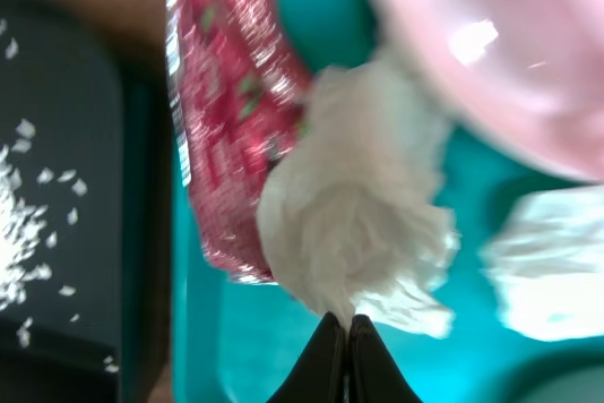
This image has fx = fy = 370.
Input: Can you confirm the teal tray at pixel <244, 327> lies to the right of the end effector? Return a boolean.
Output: false
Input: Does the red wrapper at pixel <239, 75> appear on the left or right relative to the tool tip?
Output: left
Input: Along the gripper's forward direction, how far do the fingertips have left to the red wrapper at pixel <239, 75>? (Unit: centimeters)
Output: 4.4
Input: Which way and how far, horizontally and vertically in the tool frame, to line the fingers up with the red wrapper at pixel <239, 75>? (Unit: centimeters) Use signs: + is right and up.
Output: -3.1, 5.7
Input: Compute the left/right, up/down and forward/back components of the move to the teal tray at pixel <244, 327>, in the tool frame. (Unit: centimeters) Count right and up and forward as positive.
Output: -4.7, -5.5, 5.5
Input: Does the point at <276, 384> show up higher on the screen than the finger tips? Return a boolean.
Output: false
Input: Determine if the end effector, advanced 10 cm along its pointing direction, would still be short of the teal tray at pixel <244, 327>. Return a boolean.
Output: false
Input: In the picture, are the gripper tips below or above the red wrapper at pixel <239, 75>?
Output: below
